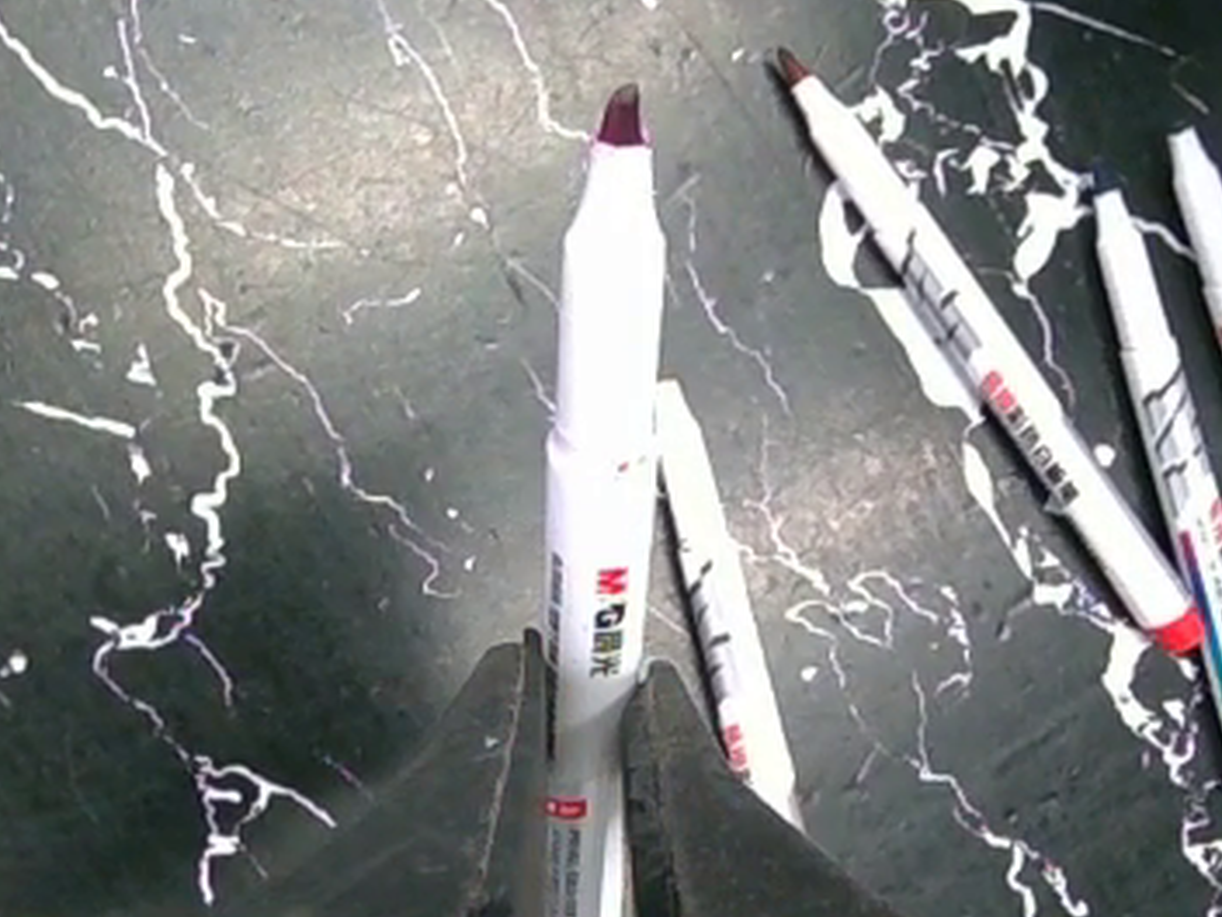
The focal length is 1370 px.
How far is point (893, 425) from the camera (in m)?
0.25
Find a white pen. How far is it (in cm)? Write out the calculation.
Location: (1011, 380)
Edges: (786, 53), (1189, 652)
Size in the image = √((1189 − 786)² + (652 − 53)²) = 722 px
Actual size ≈ 13.3 cm
Depth = focal length × actual size ÷ size in the image = 1370 × 13.3 ÷ 722 = 25.2 cm
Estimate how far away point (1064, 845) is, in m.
0.27
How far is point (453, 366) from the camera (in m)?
0.23
